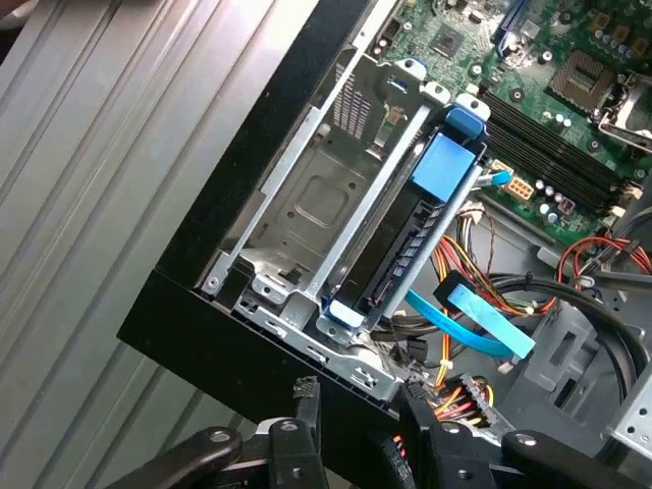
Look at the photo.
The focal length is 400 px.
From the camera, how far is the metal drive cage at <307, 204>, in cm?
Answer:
34.4 centimetres
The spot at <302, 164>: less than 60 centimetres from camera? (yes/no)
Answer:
yes
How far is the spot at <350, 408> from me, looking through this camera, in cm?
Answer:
17.4 centimetres
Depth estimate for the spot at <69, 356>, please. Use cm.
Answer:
34.8 centimetres
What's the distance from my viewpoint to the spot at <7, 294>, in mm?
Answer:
347 millimetres
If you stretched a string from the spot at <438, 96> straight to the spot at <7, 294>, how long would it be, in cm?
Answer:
38.3 centimetres
